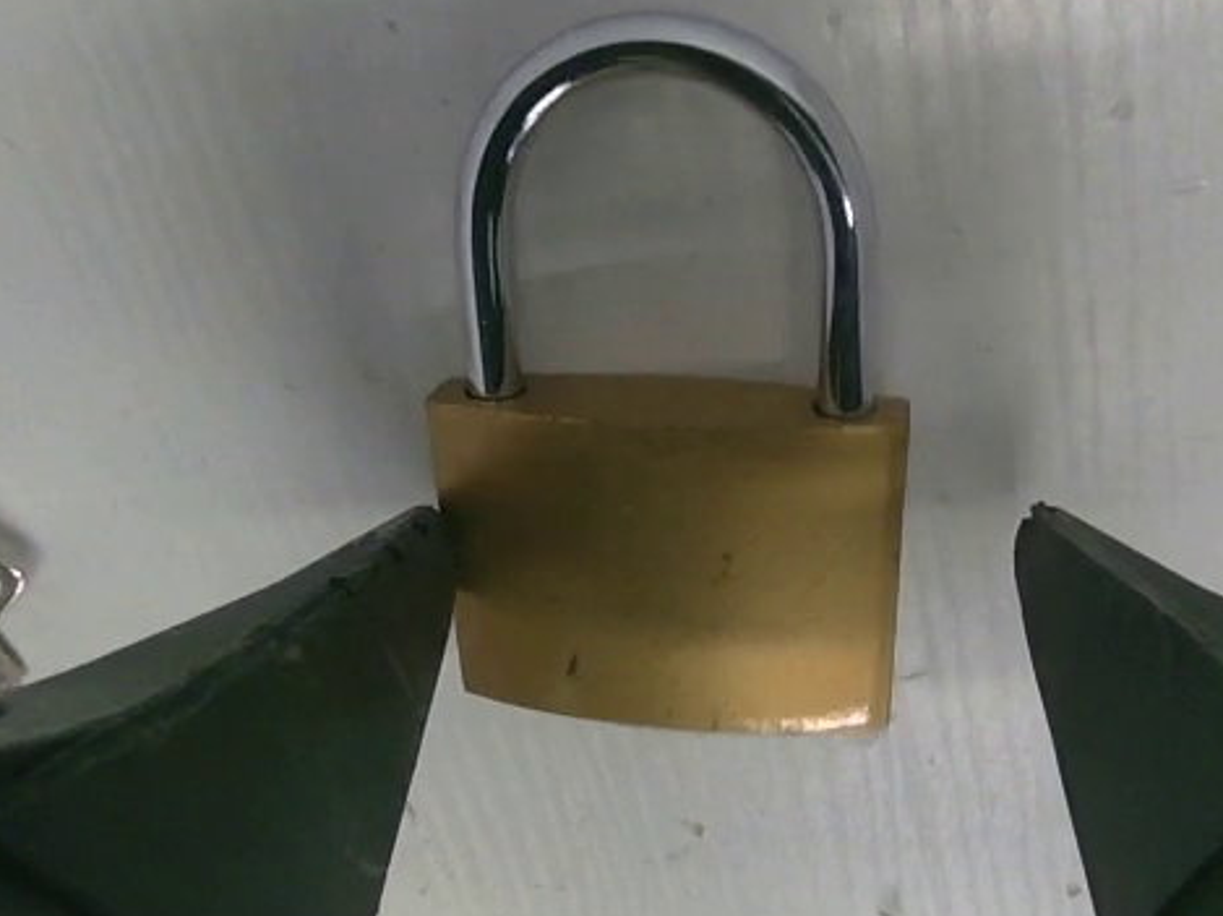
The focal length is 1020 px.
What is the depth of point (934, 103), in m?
0.132
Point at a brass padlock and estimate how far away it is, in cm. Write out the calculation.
Location: (681, 541)
Edge pixels: (647, 723), (695, 20)
Size in the image = sqrt((695 - 647)^2 + (723 - 20)^2) = 705 px
Actual size: about 10.0 cm
Distance from the camera = focal length * actual size / size in the image = 1020 * 10.0 / 705 = 14.5 cm
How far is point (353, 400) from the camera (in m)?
0.151
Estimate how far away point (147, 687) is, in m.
0.081
